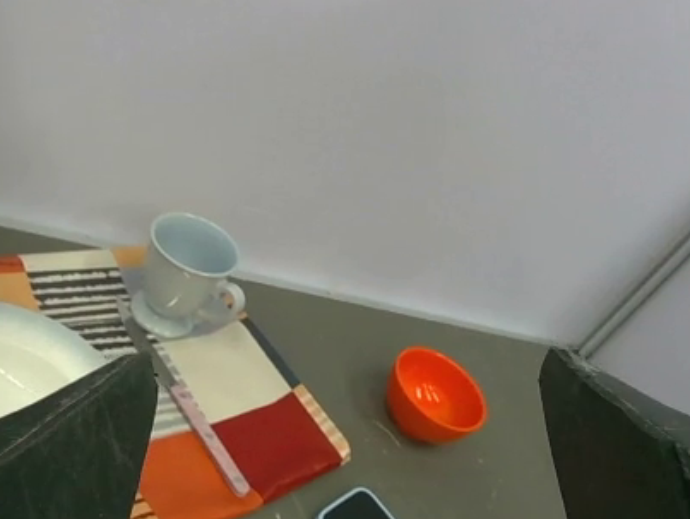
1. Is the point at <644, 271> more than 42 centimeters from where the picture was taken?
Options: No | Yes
Yes
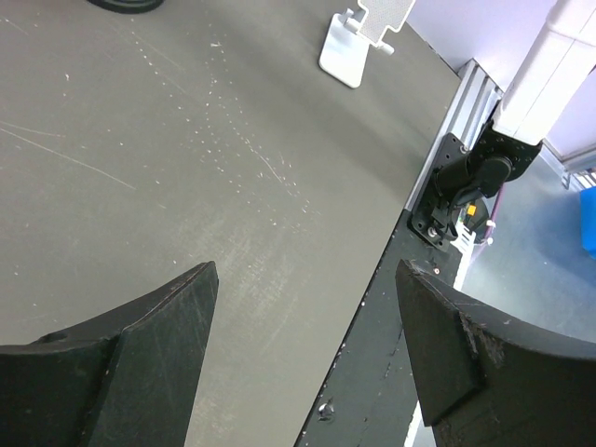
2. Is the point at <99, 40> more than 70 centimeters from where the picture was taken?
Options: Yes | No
No
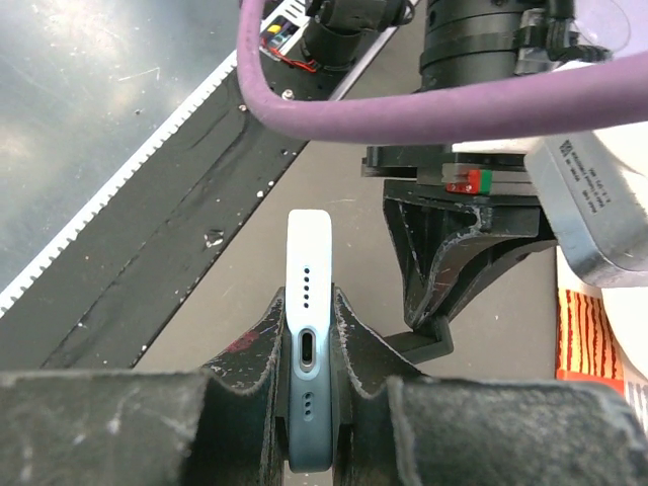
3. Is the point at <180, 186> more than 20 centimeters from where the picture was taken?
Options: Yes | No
Yes
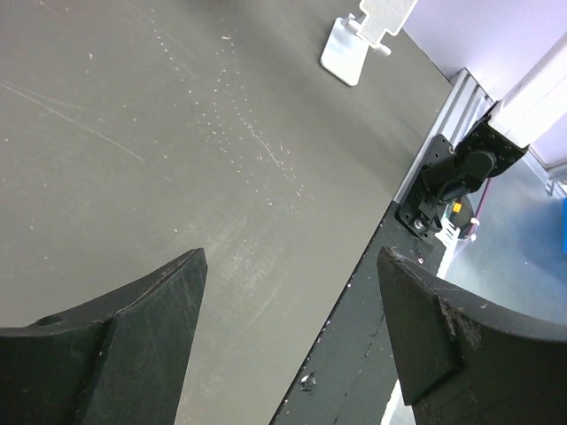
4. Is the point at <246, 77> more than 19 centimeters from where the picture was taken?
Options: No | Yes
Yes
